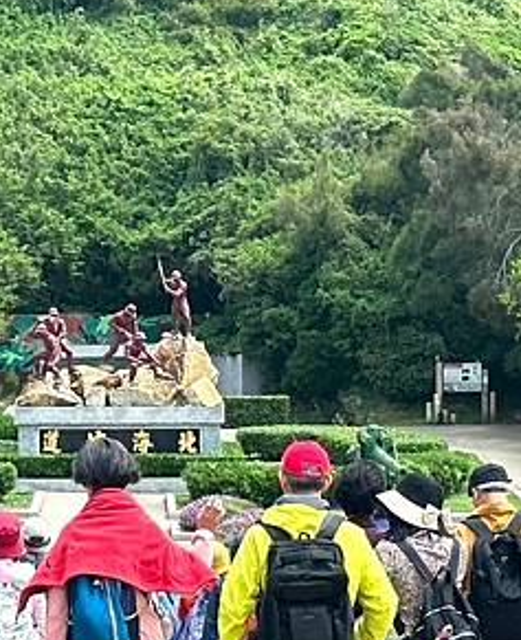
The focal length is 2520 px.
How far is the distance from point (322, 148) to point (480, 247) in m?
11.4

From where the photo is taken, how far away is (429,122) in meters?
53.6

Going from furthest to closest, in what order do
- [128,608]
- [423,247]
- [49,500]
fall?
[423,247] → [49,500] → [128,608]

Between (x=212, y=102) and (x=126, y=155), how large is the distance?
10.8 ft

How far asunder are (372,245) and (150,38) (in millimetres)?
18327

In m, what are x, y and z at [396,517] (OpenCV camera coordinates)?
(0.55, 0.79, 10.14)

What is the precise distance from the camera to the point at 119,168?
205 ft

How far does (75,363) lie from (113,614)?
119ft

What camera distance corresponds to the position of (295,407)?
55494mm

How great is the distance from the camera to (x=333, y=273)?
54694mm

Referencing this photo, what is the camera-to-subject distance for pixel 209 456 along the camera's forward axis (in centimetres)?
4182

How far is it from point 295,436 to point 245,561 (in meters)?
32.1

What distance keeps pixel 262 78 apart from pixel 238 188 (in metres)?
8.17

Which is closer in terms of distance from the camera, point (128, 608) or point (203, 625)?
point (128, 608)

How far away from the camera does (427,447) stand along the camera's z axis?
41.1 m

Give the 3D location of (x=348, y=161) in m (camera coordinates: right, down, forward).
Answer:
(2.10, -3.77, 60.14)

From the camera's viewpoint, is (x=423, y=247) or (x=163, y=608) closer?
(x=163, y=608)

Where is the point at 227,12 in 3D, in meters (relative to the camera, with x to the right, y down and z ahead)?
(-0.96, -8.99, 73.53)

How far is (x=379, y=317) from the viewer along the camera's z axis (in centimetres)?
5341

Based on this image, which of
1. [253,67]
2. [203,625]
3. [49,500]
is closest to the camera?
[203,625]

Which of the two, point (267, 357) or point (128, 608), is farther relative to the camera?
point (267, 357)

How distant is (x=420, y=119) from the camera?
54.5 meters

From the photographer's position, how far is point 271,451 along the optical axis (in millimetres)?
42565
